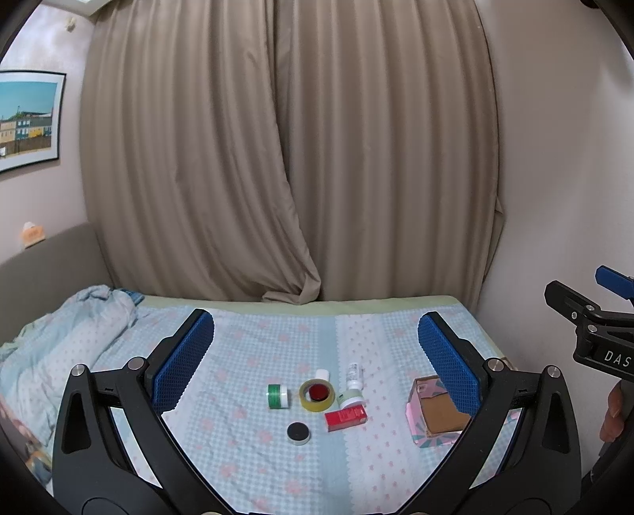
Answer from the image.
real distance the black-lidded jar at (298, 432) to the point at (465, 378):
0.57m
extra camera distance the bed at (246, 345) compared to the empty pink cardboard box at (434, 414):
0.32m
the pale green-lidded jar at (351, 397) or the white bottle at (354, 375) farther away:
the white bottle
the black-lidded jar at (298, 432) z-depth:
0.45m
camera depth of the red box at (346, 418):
0.49m
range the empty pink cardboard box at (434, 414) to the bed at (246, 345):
0.66m
